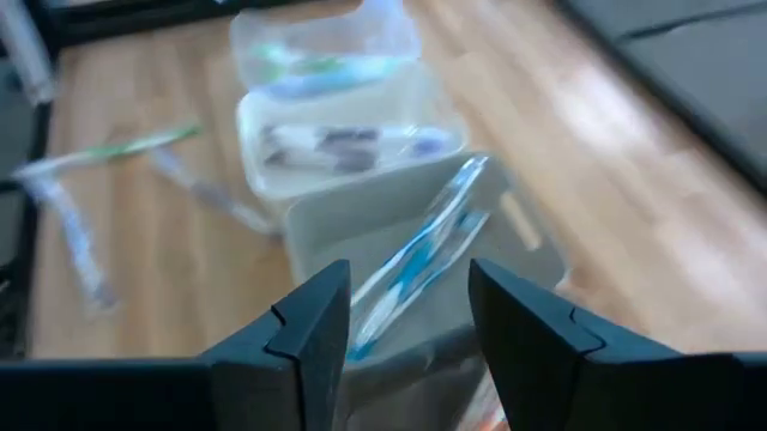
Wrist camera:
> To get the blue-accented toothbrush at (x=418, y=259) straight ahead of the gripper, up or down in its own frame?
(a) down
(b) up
(a) down
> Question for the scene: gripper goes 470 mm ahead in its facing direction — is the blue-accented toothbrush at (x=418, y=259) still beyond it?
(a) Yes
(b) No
(b) No
